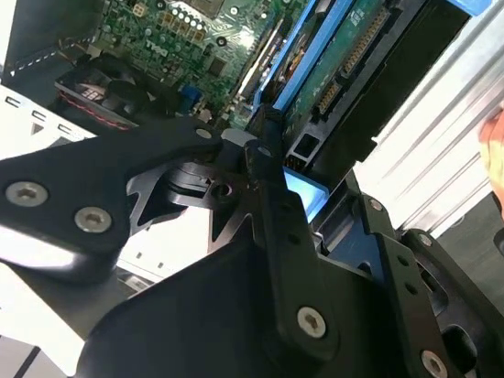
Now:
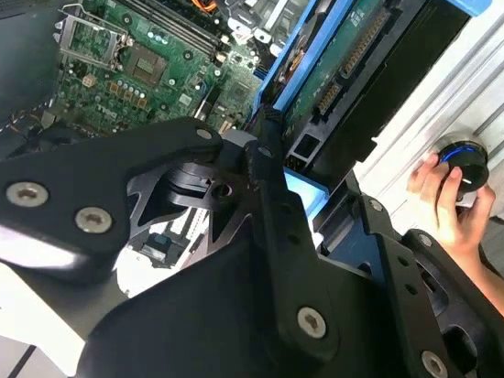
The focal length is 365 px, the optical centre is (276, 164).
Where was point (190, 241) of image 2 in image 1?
hidden
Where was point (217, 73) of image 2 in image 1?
[286, 0]
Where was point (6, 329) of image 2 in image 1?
on the gripper
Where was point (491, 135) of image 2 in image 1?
out of view
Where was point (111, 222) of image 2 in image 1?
on the gripper
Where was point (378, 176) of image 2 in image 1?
[450, 126]
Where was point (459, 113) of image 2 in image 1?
out of view
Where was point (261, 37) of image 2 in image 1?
out of view
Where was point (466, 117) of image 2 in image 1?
out of view
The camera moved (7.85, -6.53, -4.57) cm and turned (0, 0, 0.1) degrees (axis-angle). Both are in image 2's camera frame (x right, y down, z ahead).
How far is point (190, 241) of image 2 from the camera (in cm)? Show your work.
Match in image 1: hidden, so can't triangulate
Depth by eye ~ 42.8 cm
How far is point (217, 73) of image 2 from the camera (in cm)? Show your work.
Match in image 1: (286, 0)
Lens distortion: small
Without the rotation = (286, 0) rotated by (0, 0, -0.1) degrees = (286, 0)
Disparity in y = 0 - 73 = -73 px
Pixels from centre = 0 - 164 = -164 px
Depth = (focal length * move down - pixels from centre * move ahead) / disparity = (365 * (-6.53) - (-164) * (-4.57)) / (-73) = (-2383.45 - 749.48) / (-73) = -3132.93 / (-73) = 42.9 cm
